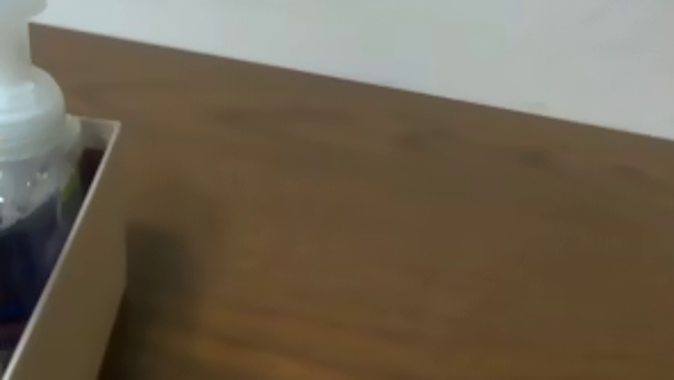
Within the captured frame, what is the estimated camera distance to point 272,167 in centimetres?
49.1

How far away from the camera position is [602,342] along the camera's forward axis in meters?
0.381

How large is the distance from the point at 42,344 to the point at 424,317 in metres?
0.204

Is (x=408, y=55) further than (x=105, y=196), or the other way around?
(x=408, y=55)

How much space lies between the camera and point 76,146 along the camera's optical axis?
29.8 centimetres

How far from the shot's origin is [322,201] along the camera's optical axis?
46.3 centimetres

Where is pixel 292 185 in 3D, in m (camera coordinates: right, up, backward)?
(-0.028, 0.003, -0.475)

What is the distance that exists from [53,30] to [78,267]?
1.389ft

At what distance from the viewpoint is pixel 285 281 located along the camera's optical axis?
394 mm

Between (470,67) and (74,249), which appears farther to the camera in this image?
(470,67)

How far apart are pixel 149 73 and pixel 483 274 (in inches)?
12.40

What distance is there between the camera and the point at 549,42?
57.9 centimetres

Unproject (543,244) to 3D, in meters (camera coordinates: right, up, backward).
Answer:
(0.128, -0.034, -0.454)

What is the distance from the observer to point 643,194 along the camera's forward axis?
52.2 centimetres

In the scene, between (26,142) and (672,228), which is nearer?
(26,142)

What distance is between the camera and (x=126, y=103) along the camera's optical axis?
1.768 feet

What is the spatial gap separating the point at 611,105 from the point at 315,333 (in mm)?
362

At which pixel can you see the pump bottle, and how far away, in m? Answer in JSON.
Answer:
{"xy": [5, 124], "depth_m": 0.254}
